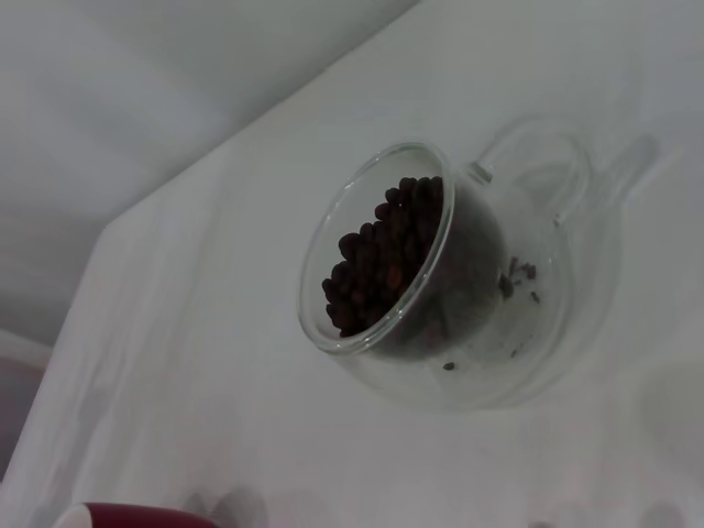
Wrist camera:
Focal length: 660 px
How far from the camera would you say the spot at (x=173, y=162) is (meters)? 0.71 meters
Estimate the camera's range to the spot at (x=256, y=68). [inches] 22 inches
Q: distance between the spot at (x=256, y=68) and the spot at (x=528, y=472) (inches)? 17 inches
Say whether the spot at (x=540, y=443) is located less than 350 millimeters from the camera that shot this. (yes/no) yes
